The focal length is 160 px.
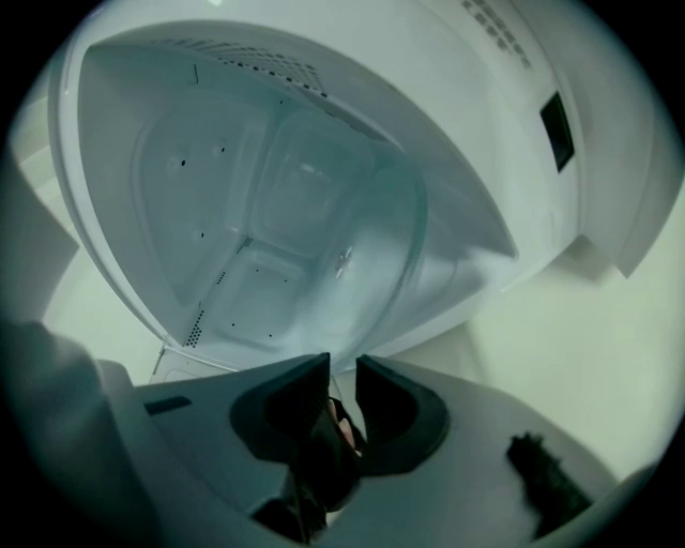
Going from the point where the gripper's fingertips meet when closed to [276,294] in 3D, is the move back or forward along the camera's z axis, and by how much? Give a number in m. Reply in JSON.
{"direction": "forward", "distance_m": 0.198}

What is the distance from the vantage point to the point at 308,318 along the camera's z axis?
28.6 cm

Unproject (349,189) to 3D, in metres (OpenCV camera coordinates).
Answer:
(0.011, -0.155, 0.267)

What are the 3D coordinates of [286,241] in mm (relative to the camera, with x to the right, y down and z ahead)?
(-129, -80, 347)

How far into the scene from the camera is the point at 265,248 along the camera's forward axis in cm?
34.2

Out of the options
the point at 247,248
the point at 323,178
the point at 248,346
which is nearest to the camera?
the point at 248,346

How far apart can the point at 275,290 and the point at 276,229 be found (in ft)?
0.428

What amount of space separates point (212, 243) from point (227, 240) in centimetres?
4.7

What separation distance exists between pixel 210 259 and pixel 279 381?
241 millimetres

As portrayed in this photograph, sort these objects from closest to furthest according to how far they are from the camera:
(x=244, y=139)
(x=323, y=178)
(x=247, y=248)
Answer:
(x=244, y=139), (x=323, y=178), (x=247, y=248)

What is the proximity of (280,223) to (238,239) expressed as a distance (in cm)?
9.4

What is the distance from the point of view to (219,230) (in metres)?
0.213

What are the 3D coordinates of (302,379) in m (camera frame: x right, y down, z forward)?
(-0.021, 0.052, 0.073)

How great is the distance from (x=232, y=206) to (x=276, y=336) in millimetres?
228

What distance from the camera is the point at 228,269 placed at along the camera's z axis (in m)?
0.265

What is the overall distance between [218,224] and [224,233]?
0.029 meters

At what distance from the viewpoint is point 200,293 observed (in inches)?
7.48

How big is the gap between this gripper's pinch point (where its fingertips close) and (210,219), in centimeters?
23.0

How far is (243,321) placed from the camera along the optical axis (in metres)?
0.232

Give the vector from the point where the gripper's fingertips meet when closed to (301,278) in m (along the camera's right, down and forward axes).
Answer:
(-0.089, -0.048, 0.251)

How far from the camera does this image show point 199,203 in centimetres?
14.1

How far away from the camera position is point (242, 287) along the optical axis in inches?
10.58

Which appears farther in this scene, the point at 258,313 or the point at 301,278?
the point at 301,278

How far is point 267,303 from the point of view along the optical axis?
0.281 m

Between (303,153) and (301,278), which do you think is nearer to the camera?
(303,153)

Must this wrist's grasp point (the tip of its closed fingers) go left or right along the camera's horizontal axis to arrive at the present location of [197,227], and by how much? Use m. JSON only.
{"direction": "left", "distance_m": 0.174}

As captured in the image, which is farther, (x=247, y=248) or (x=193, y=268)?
(x=247, y=248)
